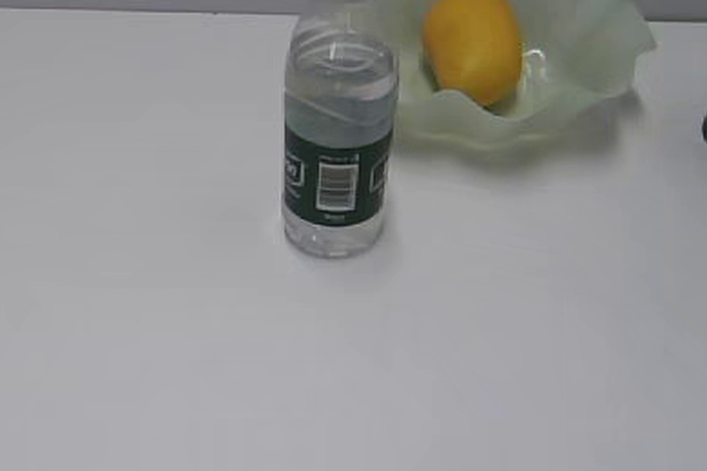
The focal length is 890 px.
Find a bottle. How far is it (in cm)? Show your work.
Location: (341, 76)
Opposite edges: (285, 104), (393, 106)
Apparent span = √((393 − 285)² + (106 − 104)²) = 108 px
Physical span ≈ 5.5 cm
Distance = focal length × physical span / apparent span = 890 × 5.5 / 108 = 45.3 cm
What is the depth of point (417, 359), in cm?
45.6
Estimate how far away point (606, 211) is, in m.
0.545
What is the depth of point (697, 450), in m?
0.425
